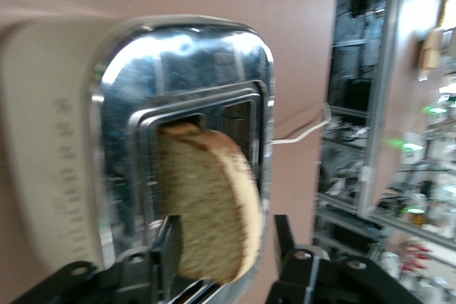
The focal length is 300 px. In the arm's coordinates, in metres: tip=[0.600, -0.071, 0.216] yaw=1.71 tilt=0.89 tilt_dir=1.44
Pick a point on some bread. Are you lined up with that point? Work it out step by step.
Bread: pixel (206, 212)
Where the gripper would land if lowered vertically: (214, 221)
Error right in the image: about 0.000 m
Error up in the image: about 0.003 m
Image right, in the arm's axes = (cos(yaw), sin(yaw)) = (cos(1.71), sin(1.71)) = (-0.139, 0.990)
Image up, in the arm's axes = (-sin(yaw), cos(yaw)) = (-0.990, -0.139)
Move = error right * image right + error up * image up = 0.000 * (-0.139, 0.990) + 0.003 * (-0.990, -0.139) = (-0.003, 0.000) m
Goal = tip + move = (0.600, -0.071) + (-0.003, 0.000) = (0.597, -0.071) m
Length of the move = sqrt((-0.003)^2 + 0.000^2) = 0.003 m
Lined up (within 0.02 m)? 0.003 < 0.02, so yes
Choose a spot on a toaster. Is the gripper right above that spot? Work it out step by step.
Toaster: pixel (183, 80)
Where the gripper would land if lowered vertically: (214, 221)
Error right in the image: about 0.007 m, after correcting for the viewing angle (in raw pixels, the point is left of the landing spot)
Error up in the image: about 0.077 m
Image right, in the arm's axes = (cos(yaw), sin(yaw)) = (cos(1.71), sin(1.71)) = (-0.139, 0.990)
Image up, in the arm's axes = (-sin(yaw), cos(yaw)) = (-0.990, -0.139)
Move = error right * image right + error up * image up = 0.007 * (-0.139, 0.990) + 0.077 * (-0.990, -0.139) = (-0.077, -0.004) m
Goal = tip + move = (0.600, -0.071) + (-0.077, -0.004) = (0.523, -0.075) m
Length of the move = sqrt((-0.077)^2 + (-0.004)^2) = 0.077 m
Lined up (within 0.02 m)? 0.077 >= 0.02, so no
